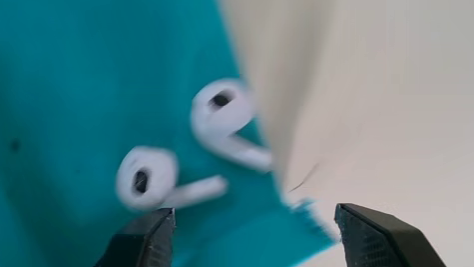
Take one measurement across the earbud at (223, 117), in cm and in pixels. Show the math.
True size ≈ 2.9 cm
Edges: (212, 83), (238, 163)
Apparent size = √((238 - 212)² + (163 - 83)²) = 84 px
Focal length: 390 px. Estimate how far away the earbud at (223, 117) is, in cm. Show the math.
Depth = focal length × true size / apparent size = 390 × 2.9 / 84 = 13.5 cm
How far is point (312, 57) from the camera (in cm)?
14.6
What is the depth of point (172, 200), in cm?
13.6
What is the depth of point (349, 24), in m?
0.150
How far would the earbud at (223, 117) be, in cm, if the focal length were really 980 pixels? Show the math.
Depth = focal length × true size / apparent size = 980 × 2.9 / 84 = 33.8 cm
